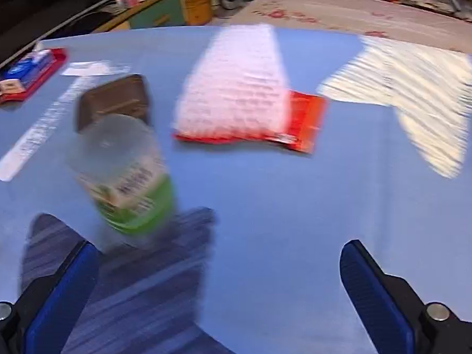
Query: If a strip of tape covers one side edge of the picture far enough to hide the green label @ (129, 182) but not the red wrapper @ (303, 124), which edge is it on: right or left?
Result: left
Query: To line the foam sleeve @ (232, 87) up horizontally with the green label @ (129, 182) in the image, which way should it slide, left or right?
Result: left
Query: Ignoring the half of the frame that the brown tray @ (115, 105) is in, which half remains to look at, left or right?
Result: right
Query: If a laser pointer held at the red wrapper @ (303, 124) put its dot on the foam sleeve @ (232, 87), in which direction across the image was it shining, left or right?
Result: left
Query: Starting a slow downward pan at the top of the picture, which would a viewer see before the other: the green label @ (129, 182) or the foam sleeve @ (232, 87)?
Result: the foam sleeve
